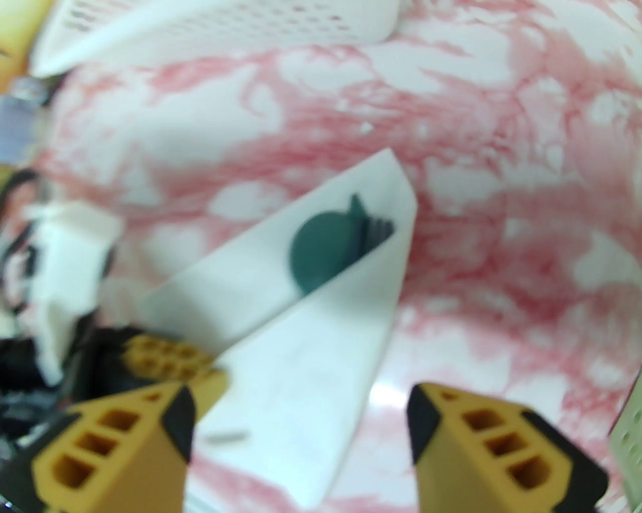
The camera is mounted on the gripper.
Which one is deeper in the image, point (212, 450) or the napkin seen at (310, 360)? Point (212, 450).
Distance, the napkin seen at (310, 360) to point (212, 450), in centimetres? 12.2 cm.
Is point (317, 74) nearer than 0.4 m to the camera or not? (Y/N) Y.
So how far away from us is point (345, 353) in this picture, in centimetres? 17.0 cm.
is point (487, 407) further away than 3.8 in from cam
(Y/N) N.
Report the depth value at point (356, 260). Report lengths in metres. 0.163 m.
